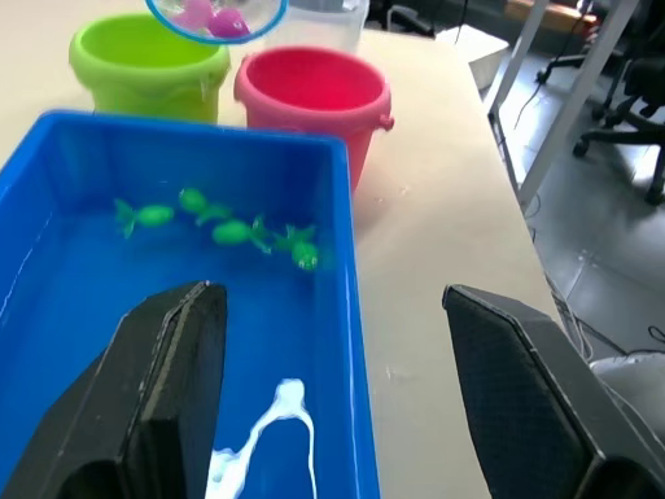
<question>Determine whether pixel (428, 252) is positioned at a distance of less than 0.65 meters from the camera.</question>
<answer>Yes.</answer>
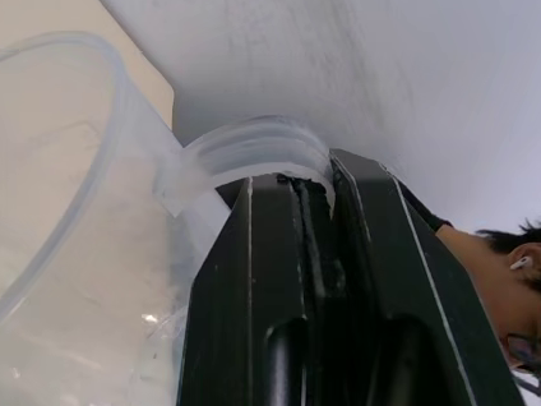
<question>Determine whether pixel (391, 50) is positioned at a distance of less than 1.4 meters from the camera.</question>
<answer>Yes.</answer>
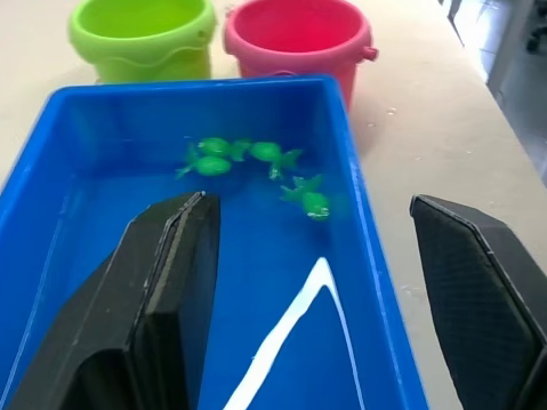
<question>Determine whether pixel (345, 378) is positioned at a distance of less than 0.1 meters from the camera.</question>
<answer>No.</answer>
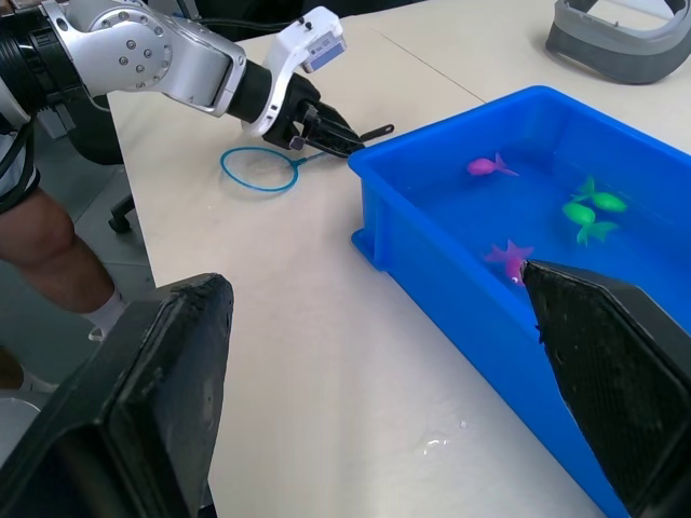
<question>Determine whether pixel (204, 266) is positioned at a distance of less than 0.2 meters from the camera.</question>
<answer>No.</answer>
